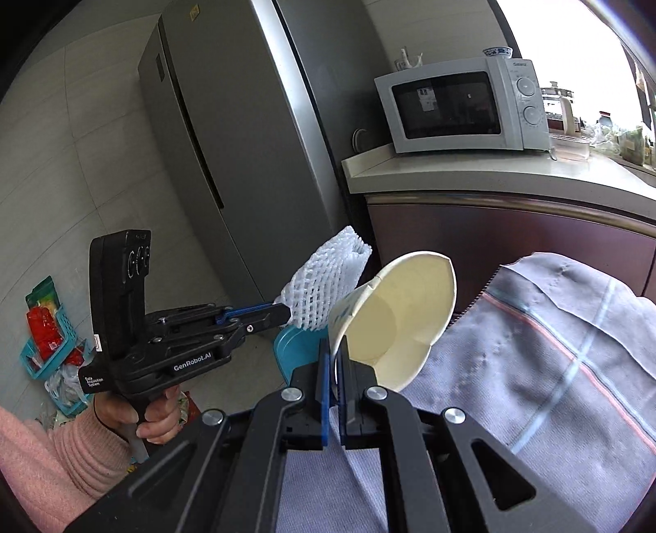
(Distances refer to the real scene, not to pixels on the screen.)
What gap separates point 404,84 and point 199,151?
72.7 centimetres

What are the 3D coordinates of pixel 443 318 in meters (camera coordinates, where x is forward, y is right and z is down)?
(0.153, 0.075, 0.023)

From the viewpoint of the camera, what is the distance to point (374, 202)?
1.876 feet

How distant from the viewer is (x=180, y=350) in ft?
0.427

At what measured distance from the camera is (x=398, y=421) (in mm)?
64

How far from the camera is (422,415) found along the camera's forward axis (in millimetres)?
70

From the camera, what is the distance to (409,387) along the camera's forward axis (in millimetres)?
188

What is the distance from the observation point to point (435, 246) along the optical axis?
1.754 ft

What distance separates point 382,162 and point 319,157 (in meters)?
0.220

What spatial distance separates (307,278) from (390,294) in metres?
0.082

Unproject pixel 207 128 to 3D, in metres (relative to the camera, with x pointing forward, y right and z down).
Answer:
(0.619, -0.389, -0.495)

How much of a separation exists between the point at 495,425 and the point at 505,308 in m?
0.125

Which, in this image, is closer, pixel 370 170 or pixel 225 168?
pixel 370 170

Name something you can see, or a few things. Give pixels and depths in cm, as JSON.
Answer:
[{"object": "paper cup", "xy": [401, 320], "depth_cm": 16.1}]

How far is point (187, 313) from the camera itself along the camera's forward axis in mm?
195

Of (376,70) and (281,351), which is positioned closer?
(281,351)

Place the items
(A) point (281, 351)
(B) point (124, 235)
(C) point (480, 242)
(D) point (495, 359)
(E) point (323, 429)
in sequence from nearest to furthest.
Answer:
(E) point (323, 429)
(B) point (124, 235)
(D) point (495, 359)
(A) point (281, 351)
(C) point (480, 242)

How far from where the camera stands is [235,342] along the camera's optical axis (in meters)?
0.164
